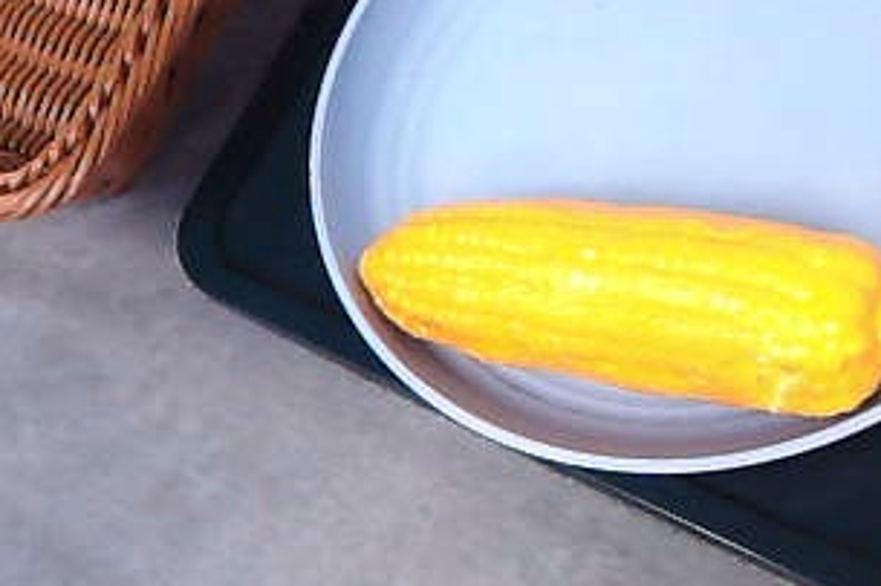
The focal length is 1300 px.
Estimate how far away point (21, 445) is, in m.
0.41
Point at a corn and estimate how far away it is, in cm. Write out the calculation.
Pixel: (671, 301)
Edges: (623, 384), (650, 207)
Span in pixels = √((650 − 623)² + (384 − 207)²) = 179 px
Physical span ≈ 4.3 cm
Distance = focal length × physical span / span in pixels = 1300 × 4.3 / 179 = 31.2 cm
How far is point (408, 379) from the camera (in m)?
0.34
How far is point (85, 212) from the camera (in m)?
0.44
